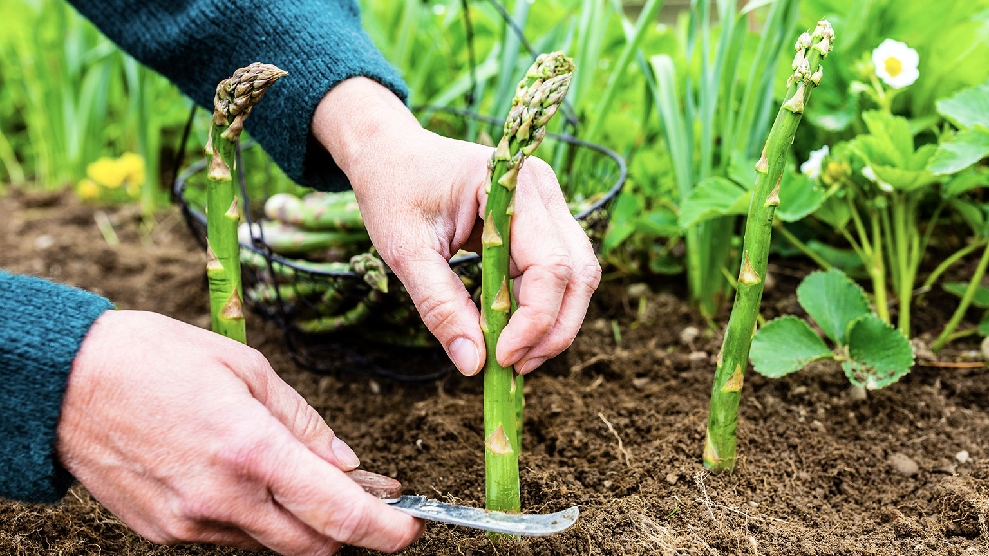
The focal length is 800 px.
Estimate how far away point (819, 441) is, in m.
0.454
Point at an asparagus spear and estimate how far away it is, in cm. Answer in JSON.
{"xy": [496, 266], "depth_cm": 34.6}
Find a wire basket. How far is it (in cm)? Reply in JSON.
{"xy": [343, 293], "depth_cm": 51.5}
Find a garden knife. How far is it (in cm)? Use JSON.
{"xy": [462, 513], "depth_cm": 34.4}
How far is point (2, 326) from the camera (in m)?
0.314
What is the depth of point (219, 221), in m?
0.372
